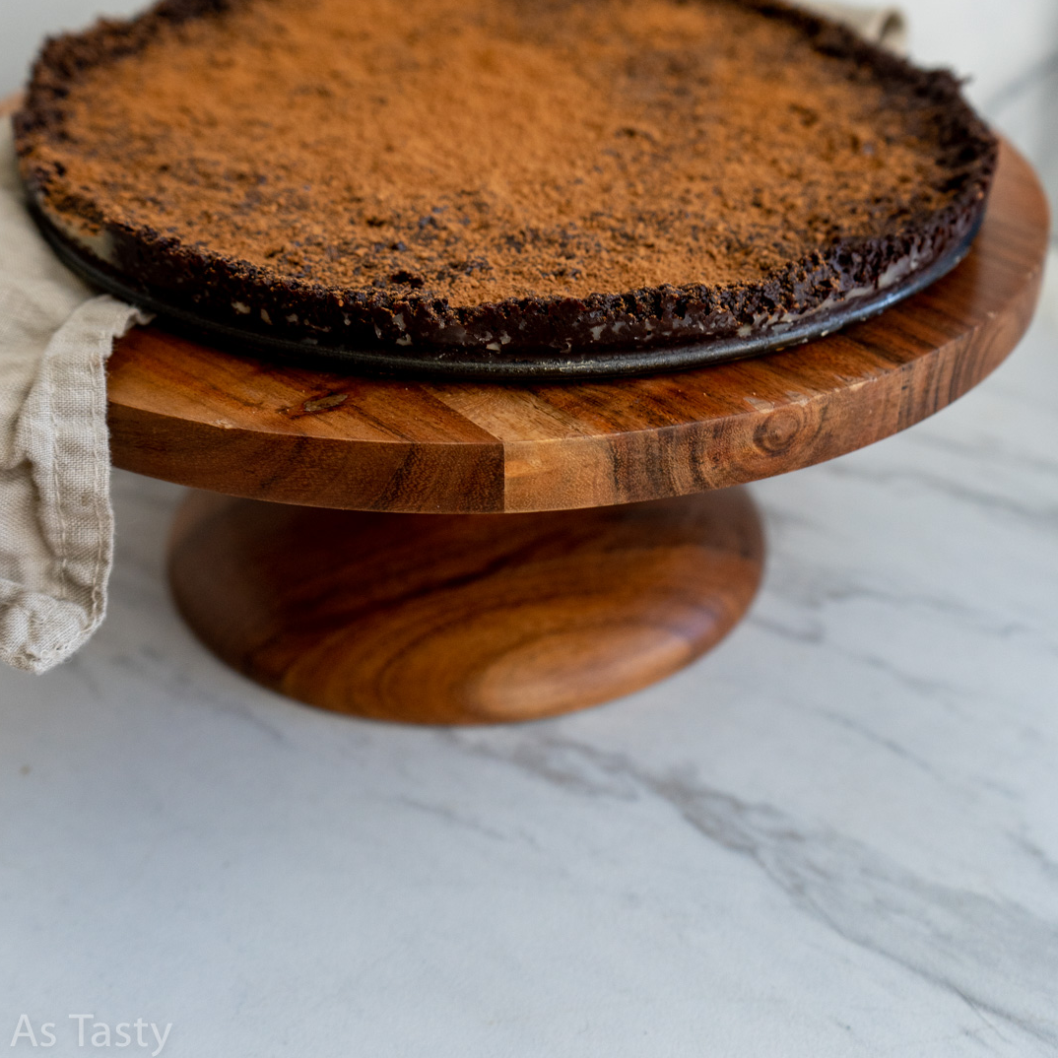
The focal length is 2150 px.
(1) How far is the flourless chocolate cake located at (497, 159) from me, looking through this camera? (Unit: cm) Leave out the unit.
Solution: 54.5
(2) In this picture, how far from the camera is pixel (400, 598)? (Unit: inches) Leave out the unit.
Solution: 22.5
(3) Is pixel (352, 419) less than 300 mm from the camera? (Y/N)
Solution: N
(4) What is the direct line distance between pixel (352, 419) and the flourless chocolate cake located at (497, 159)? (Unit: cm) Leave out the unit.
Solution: 10.9
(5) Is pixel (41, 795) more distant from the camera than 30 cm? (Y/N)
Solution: Y
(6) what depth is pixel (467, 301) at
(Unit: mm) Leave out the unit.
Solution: 470
